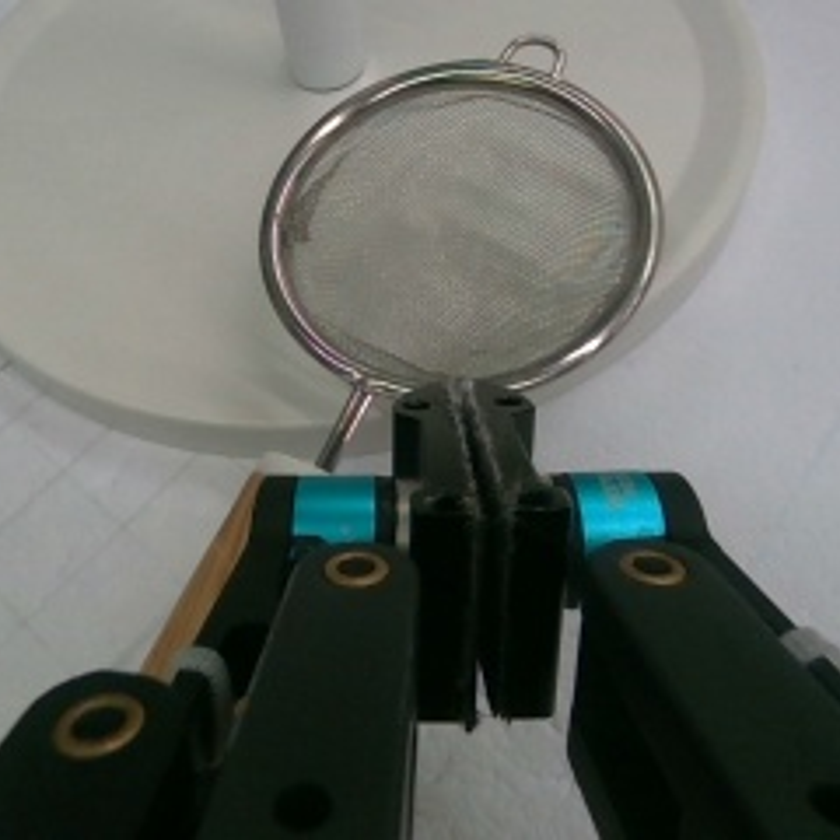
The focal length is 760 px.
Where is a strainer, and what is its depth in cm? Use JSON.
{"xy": [463, 225], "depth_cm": 14.5}
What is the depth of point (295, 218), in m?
0.140
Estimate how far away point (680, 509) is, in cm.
8.0
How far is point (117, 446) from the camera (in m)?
0.156
